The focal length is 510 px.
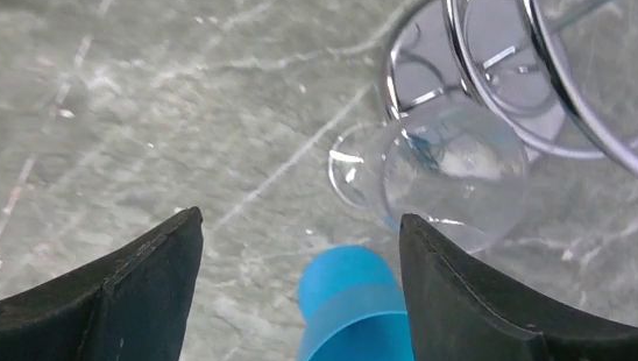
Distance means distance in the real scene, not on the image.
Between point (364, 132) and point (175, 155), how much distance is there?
0.144 metres

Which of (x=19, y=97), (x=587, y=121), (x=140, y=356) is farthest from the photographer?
(x=19, y=97)

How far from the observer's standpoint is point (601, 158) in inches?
15.45

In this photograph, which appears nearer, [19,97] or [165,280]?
[165,280]

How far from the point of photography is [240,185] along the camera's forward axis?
38.2 cm

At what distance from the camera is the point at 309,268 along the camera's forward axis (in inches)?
15.13

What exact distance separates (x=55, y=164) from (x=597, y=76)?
421 millimetres

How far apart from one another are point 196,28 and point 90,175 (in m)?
0.136

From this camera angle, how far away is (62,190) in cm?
37.7

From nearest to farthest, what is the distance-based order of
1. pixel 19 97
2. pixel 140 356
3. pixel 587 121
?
pixel 140 356 → pixel 587 121 → pixel 19 97

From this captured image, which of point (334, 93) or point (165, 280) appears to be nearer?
point (165, 280)

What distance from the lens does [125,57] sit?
1.226 ft

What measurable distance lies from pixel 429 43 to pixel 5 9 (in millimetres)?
320

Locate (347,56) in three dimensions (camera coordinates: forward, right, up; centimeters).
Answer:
(38.0, 2.1, 9.4)

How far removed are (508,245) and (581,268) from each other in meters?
0.061

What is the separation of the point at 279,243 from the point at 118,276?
11.53 inches

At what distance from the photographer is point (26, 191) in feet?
1.232

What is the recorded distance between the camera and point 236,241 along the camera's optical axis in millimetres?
383

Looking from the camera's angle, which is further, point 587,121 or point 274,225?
point 274,225

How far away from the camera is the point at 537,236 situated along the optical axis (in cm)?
39.3

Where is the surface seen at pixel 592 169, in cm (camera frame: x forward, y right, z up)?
(39.2, 21.3, 0.9)

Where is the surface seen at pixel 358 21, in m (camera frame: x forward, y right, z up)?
(0.379, 0.029, 0.121)

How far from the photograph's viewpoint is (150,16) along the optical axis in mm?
373
